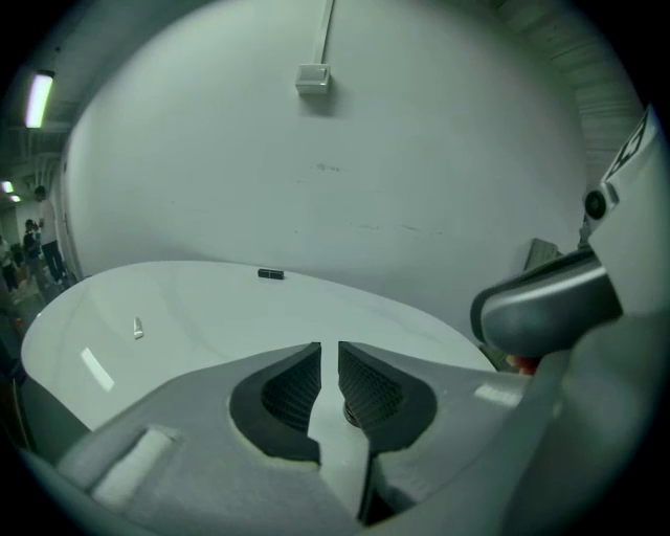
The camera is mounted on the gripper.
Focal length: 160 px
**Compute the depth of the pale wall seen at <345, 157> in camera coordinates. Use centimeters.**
Its depth is about 38.6 centimeters.

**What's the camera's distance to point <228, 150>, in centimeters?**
It's roughly 37.5 centimeters from the lens.

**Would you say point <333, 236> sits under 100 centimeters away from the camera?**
Yes

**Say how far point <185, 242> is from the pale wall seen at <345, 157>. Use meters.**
Roughly 0.651 meters.

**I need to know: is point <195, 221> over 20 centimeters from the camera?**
Yes

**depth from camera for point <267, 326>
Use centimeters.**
Point <267, 326> sits about 27.2 centimeters away.

